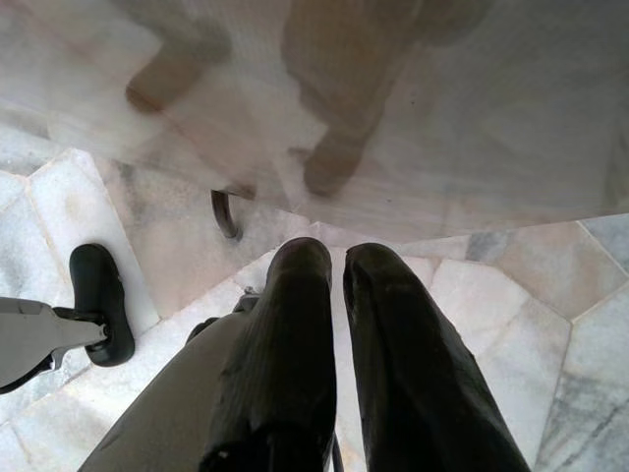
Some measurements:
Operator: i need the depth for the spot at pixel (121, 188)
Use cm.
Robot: 62.3 centimetres.
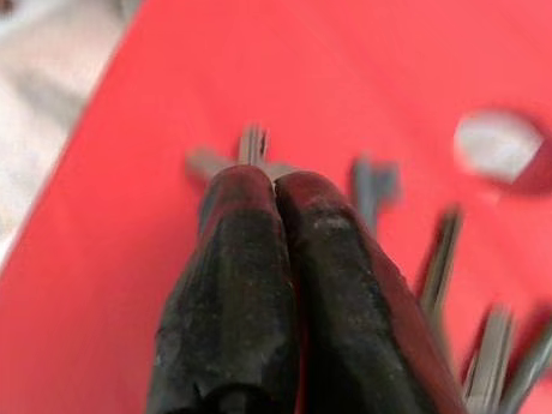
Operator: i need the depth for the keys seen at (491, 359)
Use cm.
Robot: 11.8 centimetres.
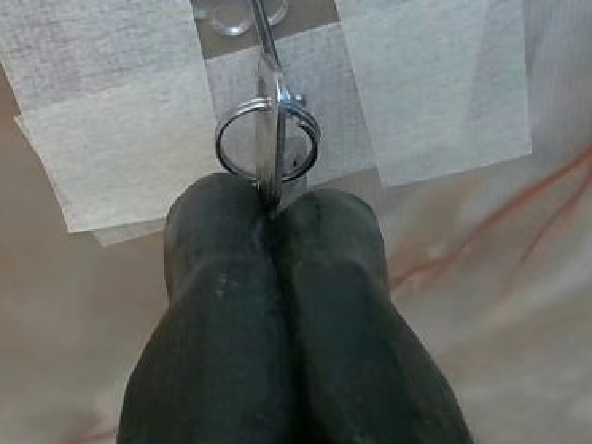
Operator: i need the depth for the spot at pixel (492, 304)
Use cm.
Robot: 17.5 centimetres.
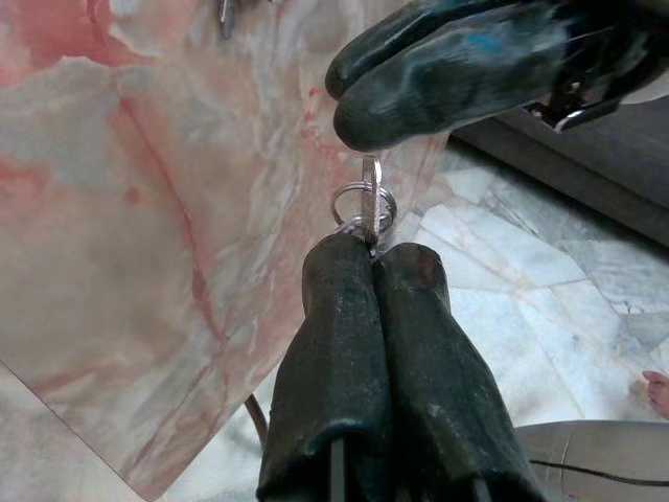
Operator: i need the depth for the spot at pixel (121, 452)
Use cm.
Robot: 37.5 centimetres.
